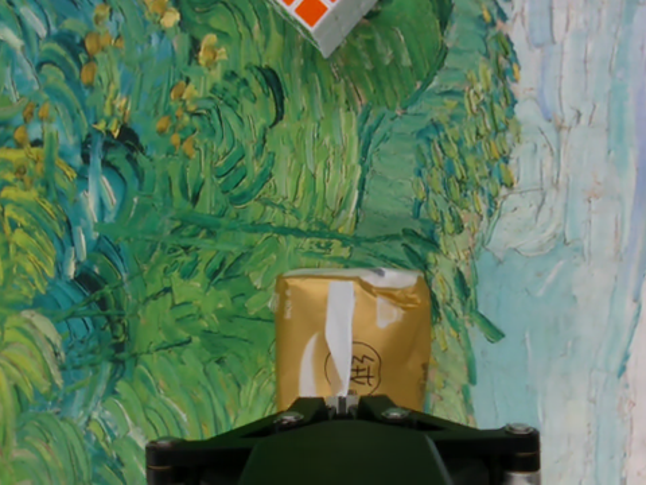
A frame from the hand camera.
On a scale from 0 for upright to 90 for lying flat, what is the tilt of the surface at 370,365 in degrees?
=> 68
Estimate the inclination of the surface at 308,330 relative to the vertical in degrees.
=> 70
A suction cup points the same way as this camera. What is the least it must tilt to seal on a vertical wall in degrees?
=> 81
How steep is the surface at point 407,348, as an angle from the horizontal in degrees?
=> 45
